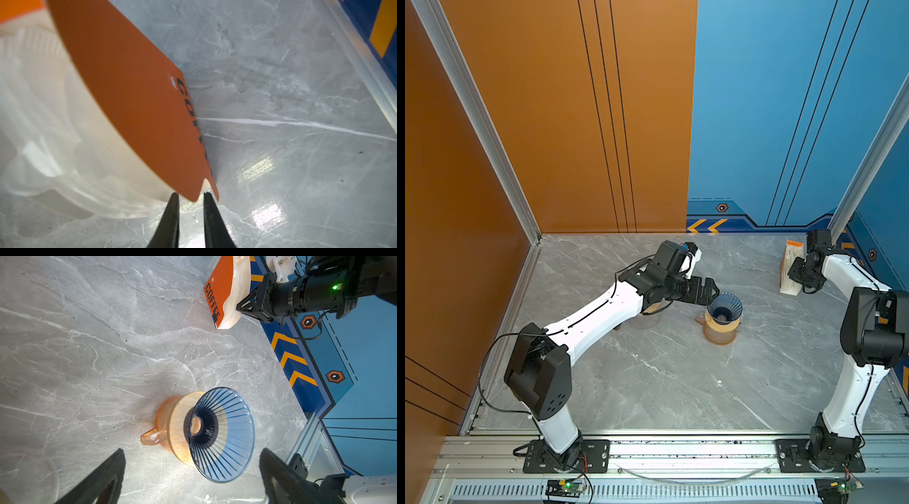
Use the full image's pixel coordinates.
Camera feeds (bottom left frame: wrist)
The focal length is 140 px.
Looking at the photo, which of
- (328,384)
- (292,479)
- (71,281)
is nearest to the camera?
(292,479)

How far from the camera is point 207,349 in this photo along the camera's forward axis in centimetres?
37.3

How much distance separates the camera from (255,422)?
0.40 m

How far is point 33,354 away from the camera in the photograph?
21.1 cm

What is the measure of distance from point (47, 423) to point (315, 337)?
26.93 inches

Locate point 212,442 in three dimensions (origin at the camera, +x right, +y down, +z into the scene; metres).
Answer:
(0.028, 0.089, 0.204)

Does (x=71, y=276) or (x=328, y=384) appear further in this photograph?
(x=328, y=384)

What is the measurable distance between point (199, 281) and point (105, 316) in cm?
28.9

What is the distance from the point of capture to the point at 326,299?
0.22m

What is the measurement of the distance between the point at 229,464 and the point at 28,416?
0.921 feet

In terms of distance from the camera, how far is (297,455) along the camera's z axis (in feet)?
1.45

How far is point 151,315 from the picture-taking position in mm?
319

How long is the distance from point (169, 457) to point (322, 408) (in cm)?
61.6

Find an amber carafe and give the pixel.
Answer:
[165,419]

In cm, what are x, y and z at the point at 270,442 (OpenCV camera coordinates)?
(22.5, 17.9, 40.9)

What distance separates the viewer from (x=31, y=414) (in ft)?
0.64

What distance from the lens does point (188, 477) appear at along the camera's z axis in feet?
0.92

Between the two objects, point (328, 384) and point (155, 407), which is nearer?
point (155, 407)

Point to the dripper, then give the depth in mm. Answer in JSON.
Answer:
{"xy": [227, 434], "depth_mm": 202}
